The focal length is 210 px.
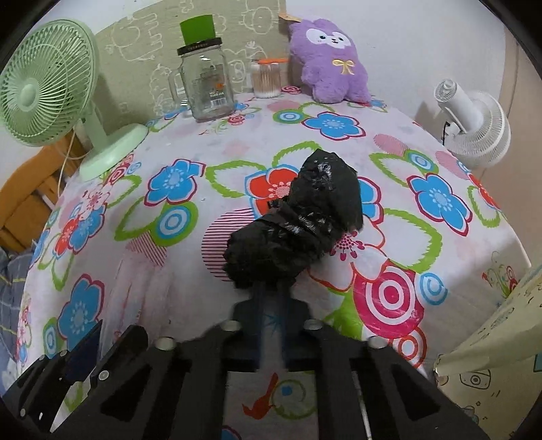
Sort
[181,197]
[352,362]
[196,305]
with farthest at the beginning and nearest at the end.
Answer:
[181,197] → [196,305] → [352,362]

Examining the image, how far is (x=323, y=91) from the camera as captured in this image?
289 mm

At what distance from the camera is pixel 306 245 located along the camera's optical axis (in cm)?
11.6

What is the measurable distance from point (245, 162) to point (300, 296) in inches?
5.92

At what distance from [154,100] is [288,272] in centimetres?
47.5

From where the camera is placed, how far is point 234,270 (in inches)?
4.87

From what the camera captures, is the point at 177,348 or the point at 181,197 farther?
the point at 181,197

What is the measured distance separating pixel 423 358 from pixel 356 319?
0.189ft

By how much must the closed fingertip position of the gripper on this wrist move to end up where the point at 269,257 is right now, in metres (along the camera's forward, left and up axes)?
(-0.018, 0.001, 0.023)

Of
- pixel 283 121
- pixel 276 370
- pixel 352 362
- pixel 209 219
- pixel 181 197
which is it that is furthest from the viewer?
pixel 283 121

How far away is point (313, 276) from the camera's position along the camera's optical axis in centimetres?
13.1

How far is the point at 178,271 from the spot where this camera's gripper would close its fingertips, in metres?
0.070

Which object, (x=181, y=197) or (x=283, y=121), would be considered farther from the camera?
(x=283, y=121)

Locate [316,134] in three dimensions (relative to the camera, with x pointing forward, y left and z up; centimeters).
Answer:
(23.6, -5.9, 12.2)

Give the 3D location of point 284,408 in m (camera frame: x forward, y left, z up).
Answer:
(0.084, -0.008, -0.097)

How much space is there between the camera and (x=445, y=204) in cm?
15.3

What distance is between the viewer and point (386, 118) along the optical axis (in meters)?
0.265

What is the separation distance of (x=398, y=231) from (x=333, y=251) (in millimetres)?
59

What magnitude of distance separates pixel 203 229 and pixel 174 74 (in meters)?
0.395

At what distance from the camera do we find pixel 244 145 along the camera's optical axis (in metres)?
0.234

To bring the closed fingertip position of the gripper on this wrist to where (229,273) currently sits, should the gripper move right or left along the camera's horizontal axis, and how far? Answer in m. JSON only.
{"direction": "left", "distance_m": 0.026}

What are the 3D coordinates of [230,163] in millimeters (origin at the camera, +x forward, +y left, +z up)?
(214, 41, 74)

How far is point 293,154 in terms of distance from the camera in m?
0.212

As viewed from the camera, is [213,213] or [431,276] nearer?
[431,276]

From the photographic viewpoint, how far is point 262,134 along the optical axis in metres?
0.247

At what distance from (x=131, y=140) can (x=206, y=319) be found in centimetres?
35.1

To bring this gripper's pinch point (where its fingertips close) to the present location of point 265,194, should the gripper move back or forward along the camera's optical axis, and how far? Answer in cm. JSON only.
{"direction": "forward", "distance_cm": 5.0}
